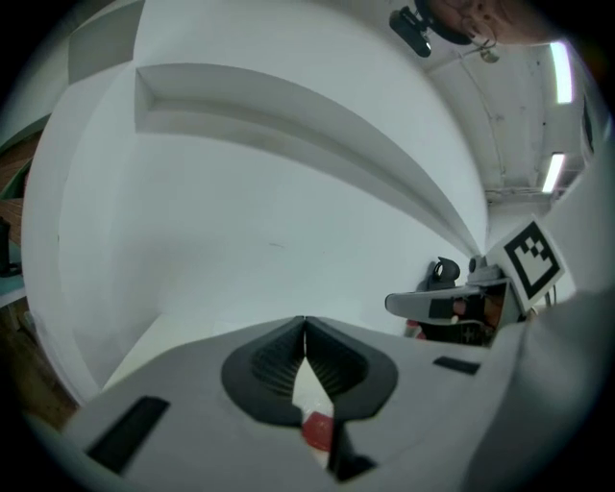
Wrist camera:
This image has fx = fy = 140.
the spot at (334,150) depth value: 20in
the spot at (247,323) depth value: 17in
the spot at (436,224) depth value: 35in
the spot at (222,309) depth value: 16in
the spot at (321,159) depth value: 19in
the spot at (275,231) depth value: 18in
